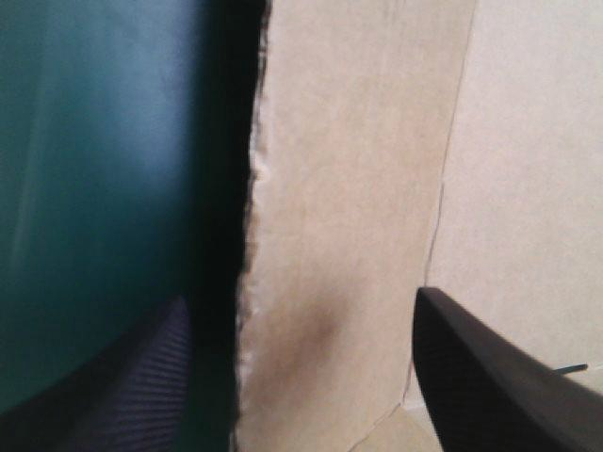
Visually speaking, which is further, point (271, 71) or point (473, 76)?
point (473, 76)

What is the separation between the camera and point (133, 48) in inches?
4.84

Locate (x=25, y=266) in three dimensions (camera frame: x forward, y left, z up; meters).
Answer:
(0.125, 0.072, -0.017)

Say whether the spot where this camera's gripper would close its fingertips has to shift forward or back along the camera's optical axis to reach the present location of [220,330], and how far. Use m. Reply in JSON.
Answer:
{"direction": "forward", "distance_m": 0.031}

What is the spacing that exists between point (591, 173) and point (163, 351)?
0.207 metres

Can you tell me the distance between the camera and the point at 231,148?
0.457ft

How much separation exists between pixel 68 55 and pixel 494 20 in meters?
0.145

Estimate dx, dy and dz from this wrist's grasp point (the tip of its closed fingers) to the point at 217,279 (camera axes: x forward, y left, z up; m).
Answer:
(0.027, 0.027, 0.007)

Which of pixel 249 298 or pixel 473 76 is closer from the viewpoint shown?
pixel 249 298

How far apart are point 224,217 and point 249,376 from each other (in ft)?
0.154

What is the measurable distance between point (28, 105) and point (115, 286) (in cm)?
5.4

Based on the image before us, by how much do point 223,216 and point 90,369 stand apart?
0.067m

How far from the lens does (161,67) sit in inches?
4.99

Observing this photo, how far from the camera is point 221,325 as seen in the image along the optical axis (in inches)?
5.94

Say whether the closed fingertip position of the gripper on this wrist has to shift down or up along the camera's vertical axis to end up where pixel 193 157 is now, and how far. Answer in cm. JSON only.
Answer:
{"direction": "up", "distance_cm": 4.5}

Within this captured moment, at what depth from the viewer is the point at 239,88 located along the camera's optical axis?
136 mm

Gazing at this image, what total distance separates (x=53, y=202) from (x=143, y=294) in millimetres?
36

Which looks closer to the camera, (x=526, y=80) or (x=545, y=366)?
(x=545, y=366)

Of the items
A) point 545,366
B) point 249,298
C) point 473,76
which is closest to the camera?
point 545,366

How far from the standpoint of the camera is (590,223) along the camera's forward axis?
8.85 inches

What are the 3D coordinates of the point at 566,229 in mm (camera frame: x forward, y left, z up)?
(219, -125, -12)

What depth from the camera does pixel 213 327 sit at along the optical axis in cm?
15.0

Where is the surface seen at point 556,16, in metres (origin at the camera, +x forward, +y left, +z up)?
(0.186, -0.102, 0.074)

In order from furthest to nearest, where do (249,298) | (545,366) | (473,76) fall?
(473,76) → (249,298) → (545,366)

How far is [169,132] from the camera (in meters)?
0.131

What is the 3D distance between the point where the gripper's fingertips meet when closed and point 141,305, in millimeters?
52

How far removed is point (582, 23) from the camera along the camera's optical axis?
0.193 metres
